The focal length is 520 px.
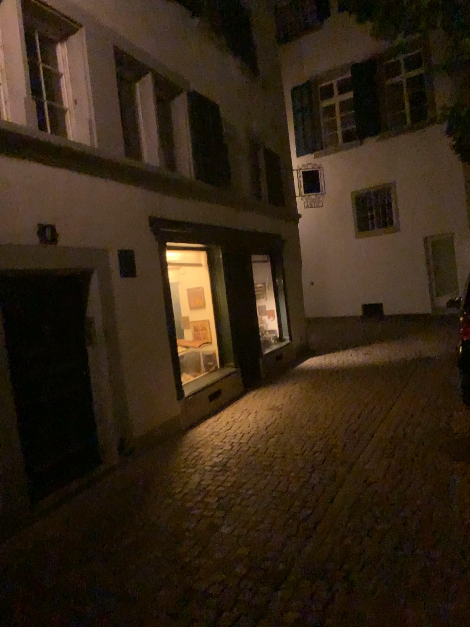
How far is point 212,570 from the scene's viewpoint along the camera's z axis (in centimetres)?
301

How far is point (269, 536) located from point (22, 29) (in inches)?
176

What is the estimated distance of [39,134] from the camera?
4250 mm

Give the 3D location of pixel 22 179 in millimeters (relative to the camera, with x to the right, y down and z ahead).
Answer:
(-1648, -994, 4047)

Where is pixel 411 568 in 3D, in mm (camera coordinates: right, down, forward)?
(954, 1406, 2797)

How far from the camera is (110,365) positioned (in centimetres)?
499

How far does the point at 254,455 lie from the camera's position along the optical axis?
4832 millimetres

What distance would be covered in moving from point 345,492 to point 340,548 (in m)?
0.80

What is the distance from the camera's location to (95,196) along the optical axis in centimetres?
490

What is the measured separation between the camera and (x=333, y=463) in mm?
4496

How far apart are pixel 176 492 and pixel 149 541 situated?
773 millimetres

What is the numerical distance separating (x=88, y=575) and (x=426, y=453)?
2877 mm

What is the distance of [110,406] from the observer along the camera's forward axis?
4.99 metres

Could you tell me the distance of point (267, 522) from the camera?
357 cm

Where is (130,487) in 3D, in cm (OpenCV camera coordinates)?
(-87, 151, 436)

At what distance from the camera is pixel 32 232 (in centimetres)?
412
